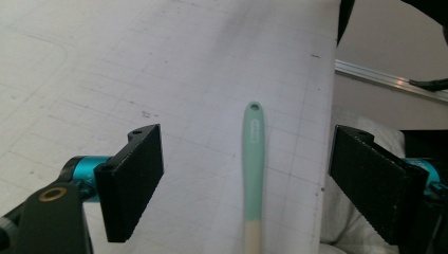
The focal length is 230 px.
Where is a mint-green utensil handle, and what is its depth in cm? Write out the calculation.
Location: (254, 119)
Endpoints: (243, 161), (263, 161)
Size in the image = 263 - 243 = 20 px
True size ≈ 1.7 cm
Distance = focal length × true size / size in the image = 230 × 1.7 / 20 = 19.6 cm
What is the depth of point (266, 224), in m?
0.163
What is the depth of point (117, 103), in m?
0.214
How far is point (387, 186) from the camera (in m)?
0.071
